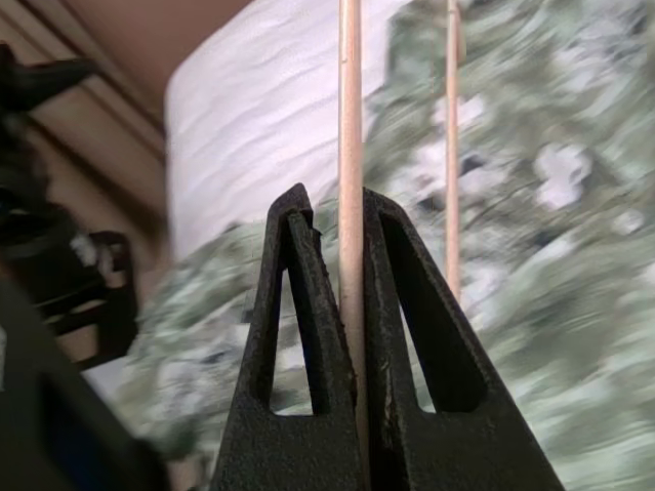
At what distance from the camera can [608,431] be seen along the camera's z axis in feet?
1.04

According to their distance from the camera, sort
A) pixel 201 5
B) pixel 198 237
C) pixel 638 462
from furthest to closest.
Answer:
pixel 201 5 → pixel 198 237 → pixel 638 462

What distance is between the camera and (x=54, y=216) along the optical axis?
25.33 inches

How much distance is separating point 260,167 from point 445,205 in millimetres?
244

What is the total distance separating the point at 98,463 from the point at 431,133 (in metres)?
0.34

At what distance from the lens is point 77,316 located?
0.67 meters

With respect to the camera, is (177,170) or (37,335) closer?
(37,335)

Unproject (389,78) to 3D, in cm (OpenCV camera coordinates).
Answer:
(5.2, -14.9, 58.3)

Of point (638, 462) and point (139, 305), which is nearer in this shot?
point (638, 462)

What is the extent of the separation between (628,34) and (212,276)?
35.8cm

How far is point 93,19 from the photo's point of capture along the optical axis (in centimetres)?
145.6

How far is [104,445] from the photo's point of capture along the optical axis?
43.8 centimetres

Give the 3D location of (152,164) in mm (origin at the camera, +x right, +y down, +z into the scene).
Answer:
(-456, -209, 1658)

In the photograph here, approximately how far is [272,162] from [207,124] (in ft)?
0.54

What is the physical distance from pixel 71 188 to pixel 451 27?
122.1 centimetres

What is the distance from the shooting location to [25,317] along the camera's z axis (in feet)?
1.23

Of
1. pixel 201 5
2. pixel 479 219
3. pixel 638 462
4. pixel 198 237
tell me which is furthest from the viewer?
pixel 201 5

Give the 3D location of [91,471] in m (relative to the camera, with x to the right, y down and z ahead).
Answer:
(-0.159, 0.151, 0.431)

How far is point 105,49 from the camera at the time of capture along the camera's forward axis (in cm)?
150.4

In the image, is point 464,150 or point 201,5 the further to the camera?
point 201,5

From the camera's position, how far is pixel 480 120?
49.9cm

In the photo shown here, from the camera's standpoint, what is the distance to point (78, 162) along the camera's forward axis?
1.51 metres

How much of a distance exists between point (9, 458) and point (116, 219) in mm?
1410
